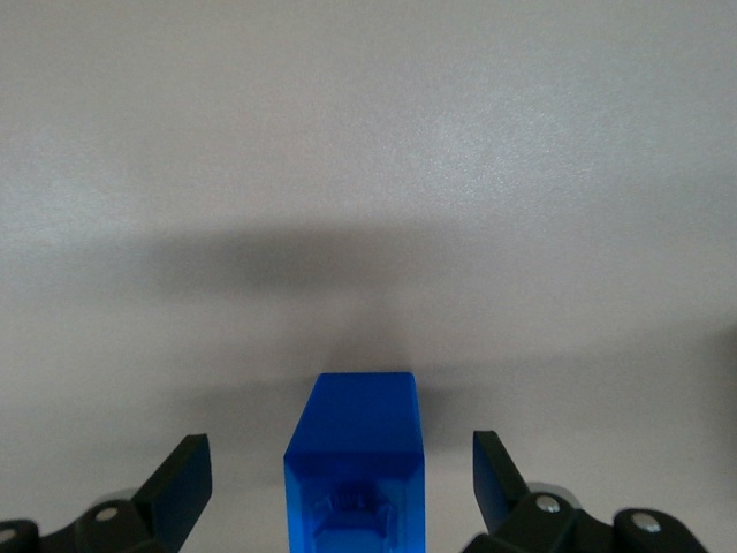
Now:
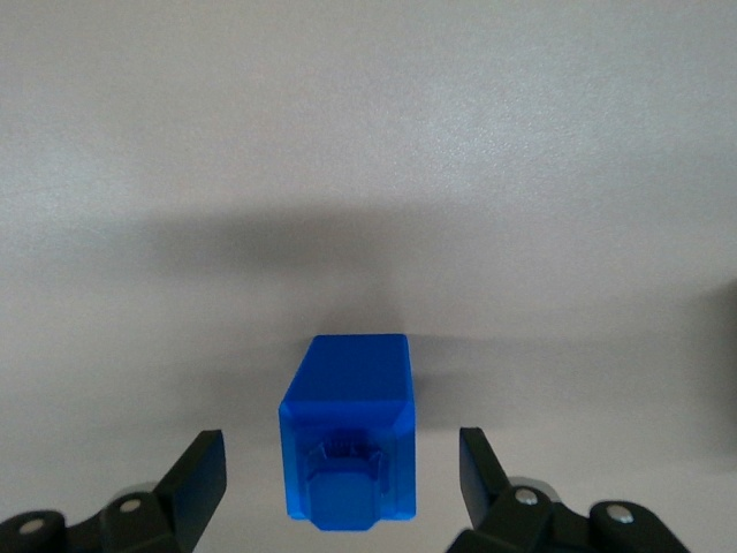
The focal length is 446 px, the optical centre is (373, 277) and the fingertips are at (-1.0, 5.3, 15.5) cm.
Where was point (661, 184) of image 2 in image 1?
[665, 209]
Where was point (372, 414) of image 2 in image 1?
[380, 465]
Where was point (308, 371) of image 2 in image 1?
[313, 413]
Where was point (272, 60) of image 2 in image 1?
[279, 98]
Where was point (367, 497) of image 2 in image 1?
out of view
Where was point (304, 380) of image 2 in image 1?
[310, 425]
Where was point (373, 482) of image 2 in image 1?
[382, 539]
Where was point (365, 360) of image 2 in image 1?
[372, 401]
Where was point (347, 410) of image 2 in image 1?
[354, 460]
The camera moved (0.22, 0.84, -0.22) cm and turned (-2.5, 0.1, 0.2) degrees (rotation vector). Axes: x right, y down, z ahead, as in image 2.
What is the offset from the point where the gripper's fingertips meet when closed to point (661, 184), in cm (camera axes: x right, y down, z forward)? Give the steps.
Match in image 1: (665, 209)
Lens distortion: small
Without the rotation = (665, 209) rotated by (2.5, -0.1, -0.2) degrees = (666, 188)
Parallax in x = 666 − 661 = 5 px, too small to triangulate
Depth by eye ≈ 19.4 cm
Right of the camera ≈ 12.7 cm
Down from the camera ≈ -4.1 cm
From the fingertips = (right, down, depth) − fingertips = (12.7, -4.1, 19.4) − (-1.0, 5.3, 15.5) = (13.7, -9.4, 3.9) cm
Between the fingers? no
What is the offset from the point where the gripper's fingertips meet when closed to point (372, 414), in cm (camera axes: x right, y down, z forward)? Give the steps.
Match in image 1: (380, 465)
Lens distortion: small
Without the rotation = (380, 465) rotated by (2.5, -0.1, -0.2) degrees = (380, 442)
Parallax in y = 442 − 414 = 28 px
Pixels from centre = 442 − 277 = 165 px
Depth = (focal length × move down − pixels from centre × move ahead) ÷ parallax = (446 × 0.84 − 165 × (-0.22)) ÷ 28 = (374.64 − (-36.3)) ÷ 28 = 410.94 ÷ 28 = 14.7 cm
Right of the camera = (x − centre x) × depth ÷ focal length = (372 − 373) × 14.7 ÷ 446 = 0.0 cm
Down from the camera = (y − centre y) × depth ÷ focal length = (414 − 277) × 14.7 ÷ 446 = 4.5 cm
From the fingertips = (right, down, depth) − fingertips = (0.0, 4.5, 14.7) − (-1.0, 5.3, 15.5) = (1.0, -0.8, -0.8) cm
Between the fingers? yes
